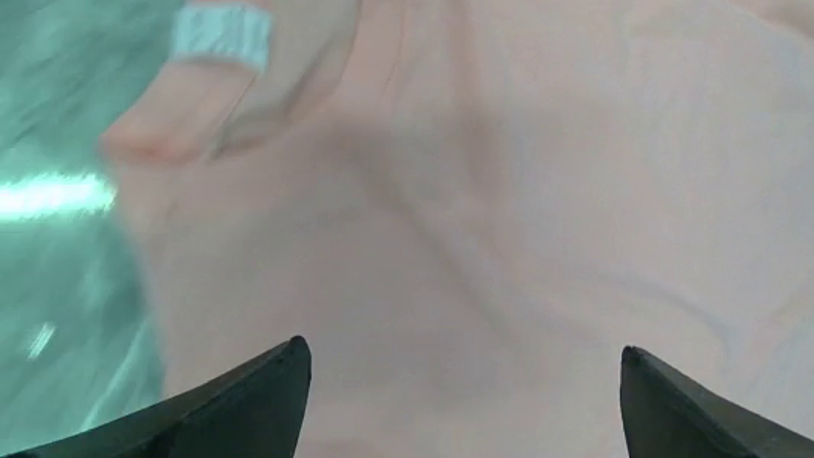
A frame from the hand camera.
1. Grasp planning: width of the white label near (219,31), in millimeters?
Close to 22 mm.
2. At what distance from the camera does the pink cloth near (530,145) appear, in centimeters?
Roughly 30 cm from the viewpoint.
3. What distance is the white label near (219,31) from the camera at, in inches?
That's 9 in.
